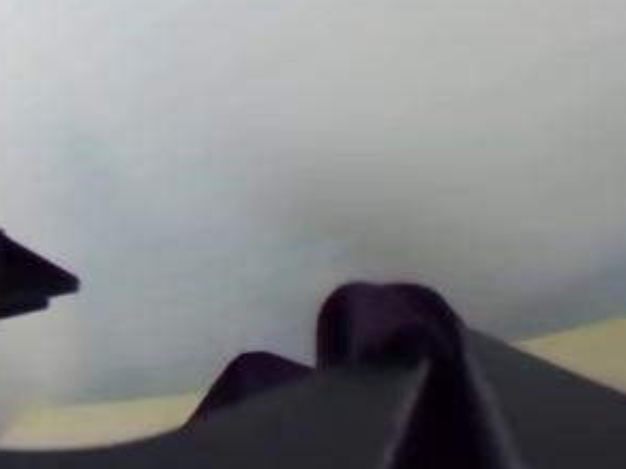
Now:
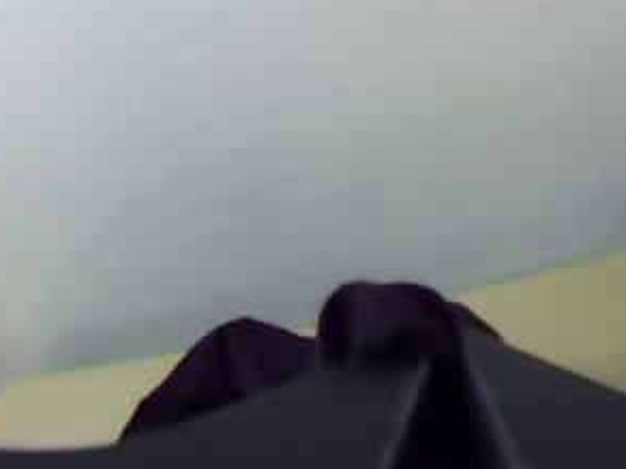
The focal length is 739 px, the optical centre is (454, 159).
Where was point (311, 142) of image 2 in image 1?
[342, 196]
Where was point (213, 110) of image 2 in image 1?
[246, 160]
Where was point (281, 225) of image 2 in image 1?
[308, 274]
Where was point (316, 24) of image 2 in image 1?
[351, 83]
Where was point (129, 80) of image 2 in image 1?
[165, 126]
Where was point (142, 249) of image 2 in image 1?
[169, 290]
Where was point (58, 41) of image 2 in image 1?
[96, 84]
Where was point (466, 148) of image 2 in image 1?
[492, 208]
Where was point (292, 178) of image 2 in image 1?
[321, 230]
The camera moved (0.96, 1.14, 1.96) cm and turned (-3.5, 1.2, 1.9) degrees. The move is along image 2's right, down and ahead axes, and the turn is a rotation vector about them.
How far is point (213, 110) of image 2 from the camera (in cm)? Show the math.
In image 1: (246, 160)
Lens distortion: too large to triangulate
Estimated depth ≈ 61.3 cm
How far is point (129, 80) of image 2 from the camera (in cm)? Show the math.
In image 1: (165, 126)
Lens distortion: too large to triangulate
Estimated depth ≈ 61.1 cm
